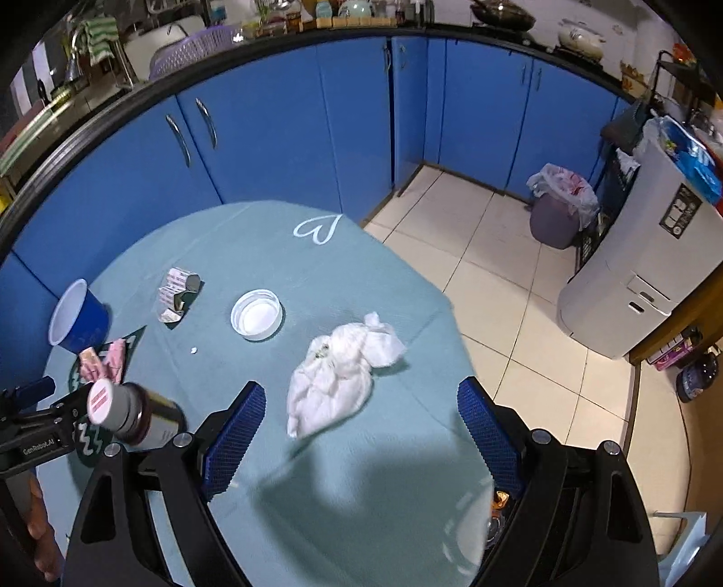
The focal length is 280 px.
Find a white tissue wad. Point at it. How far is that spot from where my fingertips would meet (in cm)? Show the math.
Where the fingertips would meet: pixel (363, 383), depth ≈ 12.9 cm
White tissue wad: pixel (330, 386), depth ≈ 15.4 cm
Forward = object depth − fingertip depth = 15.4 − 12.9 = 2.5 cm
Right of the fingertips ≈ -1.9 cm
Down from the fingertips ≈ 0.9 cm
Total distance = √(forward² + right² + down²) = √(2.5² + (-1.9)² + 0.9²) = 3.3 cm
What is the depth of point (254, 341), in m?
0.198
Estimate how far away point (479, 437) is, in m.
0.087
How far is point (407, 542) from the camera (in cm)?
11.6
